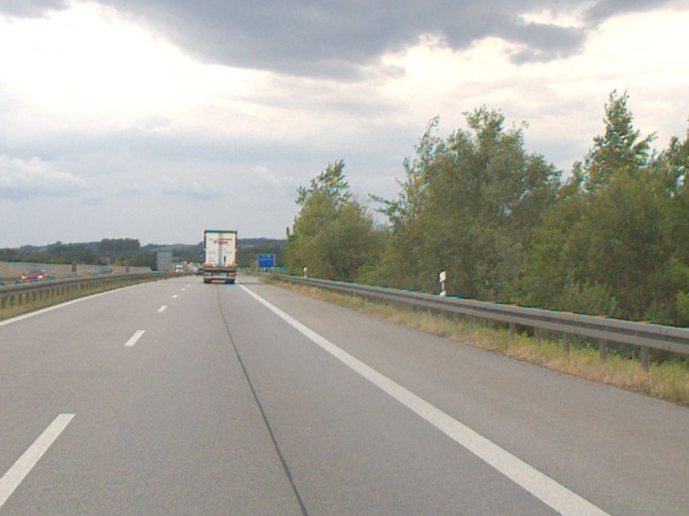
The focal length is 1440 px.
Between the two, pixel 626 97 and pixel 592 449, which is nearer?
pixel 592 449

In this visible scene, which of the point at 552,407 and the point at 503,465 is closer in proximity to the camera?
the point at 503,465

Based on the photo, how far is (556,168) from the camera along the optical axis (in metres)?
48.8

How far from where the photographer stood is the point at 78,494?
30.7ft

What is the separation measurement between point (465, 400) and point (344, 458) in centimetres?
514

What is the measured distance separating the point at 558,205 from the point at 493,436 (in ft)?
90.5

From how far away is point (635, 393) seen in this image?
17.4 m

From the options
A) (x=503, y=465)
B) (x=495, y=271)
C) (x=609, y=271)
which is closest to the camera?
(x=503, y=465)

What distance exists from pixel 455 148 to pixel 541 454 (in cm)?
3618

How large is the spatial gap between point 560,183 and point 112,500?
4006cm

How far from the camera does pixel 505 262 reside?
1739 inches

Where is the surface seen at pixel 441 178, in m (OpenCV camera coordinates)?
(3.12, -2.46, 46.77)

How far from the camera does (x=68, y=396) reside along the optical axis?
1603 centimetres

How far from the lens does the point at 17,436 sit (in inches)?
480

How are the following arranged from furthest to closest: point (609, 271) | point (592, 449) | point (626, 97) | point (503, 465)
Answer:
point (626, 97)
point (609, 271)
point (592, 449)
point (503, 465)

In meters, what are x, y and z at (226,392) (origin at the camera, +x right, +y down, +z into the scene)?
(-1.38, 1.49, 16.80)

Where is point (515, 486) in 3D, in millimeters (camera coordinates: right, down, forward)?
(1163, 1492, 9999)

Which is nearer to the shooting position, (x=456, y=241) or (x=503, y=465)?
(x=503, y=465)

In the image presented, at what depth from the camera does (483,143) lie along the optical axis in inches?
1867

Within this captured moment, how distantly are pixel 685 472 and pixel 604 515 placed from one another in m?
2.18

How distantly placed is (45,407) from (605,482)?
6.57 meters

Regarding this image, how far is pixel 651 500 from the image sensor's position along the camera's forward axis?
958 centimetres

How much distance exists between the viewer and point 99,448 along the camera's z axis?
11560mm
